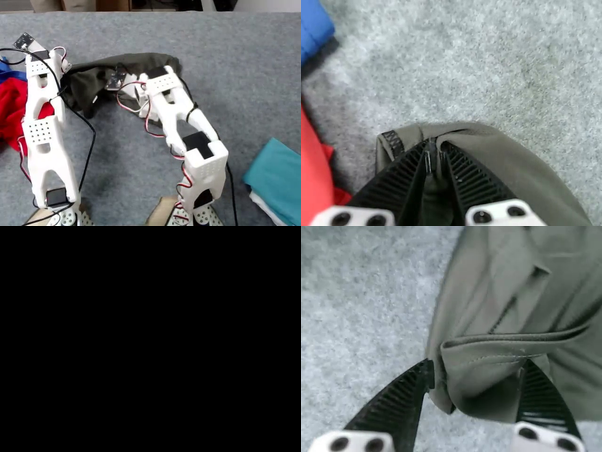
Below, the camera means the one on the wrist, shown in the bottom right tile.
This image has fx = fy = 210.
The z-distance from the camera to the point at x=395, y=277 is 12 centimetres.
The point at x=370, y=388 is farther from the camera than the point at x=431, y=305 by 3 centimetres.
Along the camera's viewing axis, the point at x=400, y=281 is 12 centimetres out.
The range from the camera to the point at x=353, y=251 is 12 centimetres.
